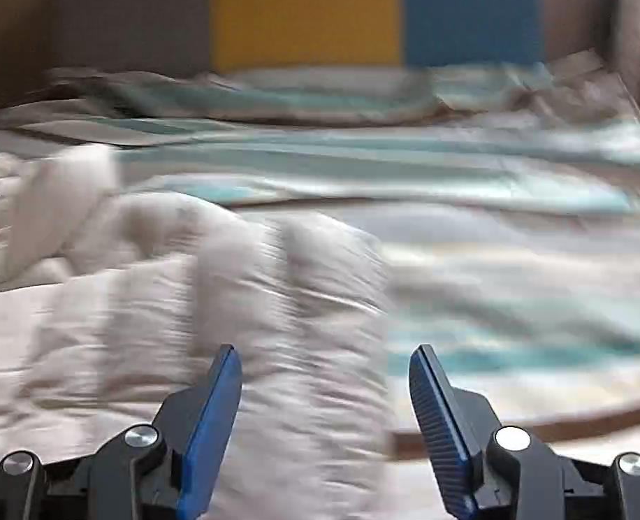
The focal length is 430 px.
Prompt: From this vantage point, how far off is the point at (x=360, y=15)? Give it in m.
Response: 0.74

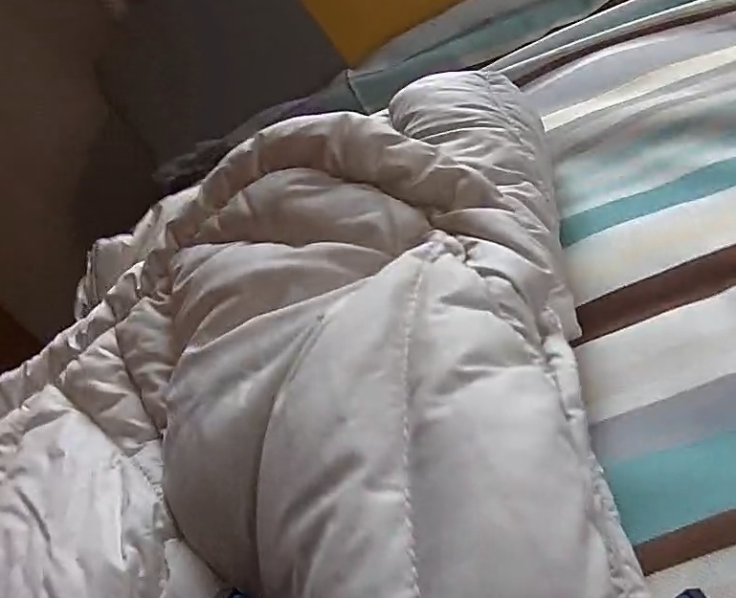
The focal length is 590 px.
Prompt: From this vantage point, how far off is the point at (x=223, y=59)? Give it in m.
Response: 0.91

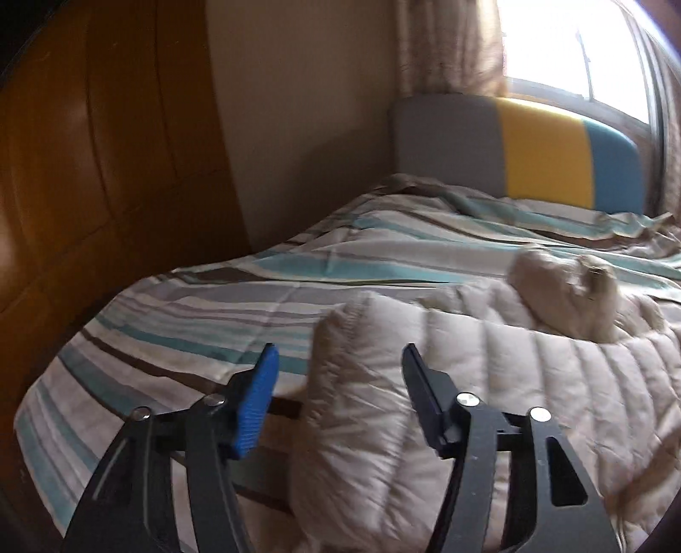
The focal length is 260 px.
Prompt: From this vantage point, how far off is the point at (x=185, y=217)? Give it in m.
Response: 1.09

